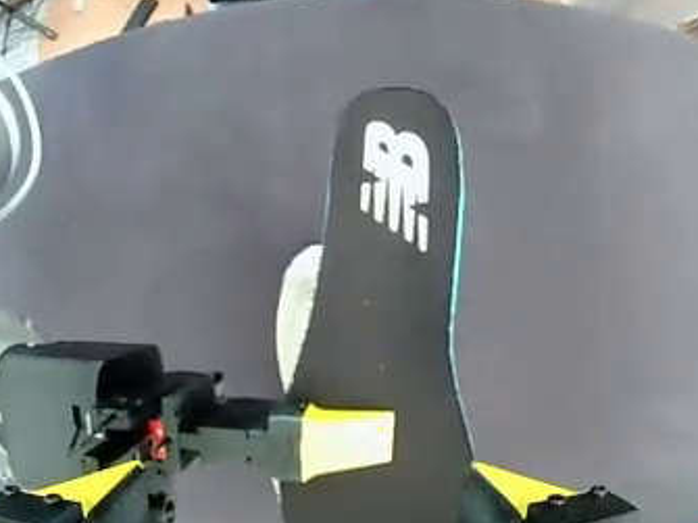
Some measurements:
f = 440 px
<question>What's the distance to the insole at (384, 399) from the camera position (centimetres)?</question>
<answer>around 17.3cm</answer>
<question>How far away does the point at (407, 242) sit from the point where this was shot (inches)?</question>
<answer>around 7.1in</answer>
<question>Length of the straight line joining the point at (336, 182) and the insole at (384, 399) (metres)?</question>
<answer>around 0.094m</answer>
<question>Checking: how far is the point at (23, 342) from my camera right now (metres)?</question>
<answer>around 0.185m</answer>
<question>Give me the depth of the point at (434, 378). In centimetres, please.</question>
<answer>around 17.2cm</answer>
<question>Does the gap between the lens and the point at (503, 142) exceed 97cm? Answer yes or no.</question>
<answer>no</answer>
